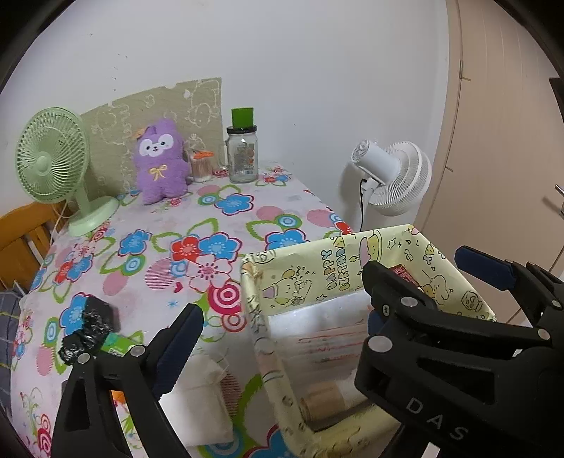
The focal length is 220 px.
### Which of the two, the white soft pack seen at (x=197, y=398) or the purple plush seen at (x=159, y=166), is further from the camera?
purple plush

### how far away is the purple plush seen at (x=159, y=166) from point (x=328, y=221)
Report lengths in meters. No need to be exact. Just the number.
0.41

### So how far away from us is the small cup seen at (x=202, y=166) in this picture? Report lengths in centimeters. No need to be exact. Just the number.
52

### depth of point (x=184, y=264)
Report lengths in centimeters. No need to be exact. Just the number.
31

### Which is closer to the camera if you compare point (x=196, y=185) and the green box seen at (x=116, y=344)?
green box seen at (x=116, y=344)

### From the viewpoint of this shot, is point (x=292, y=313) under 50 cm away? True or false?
true

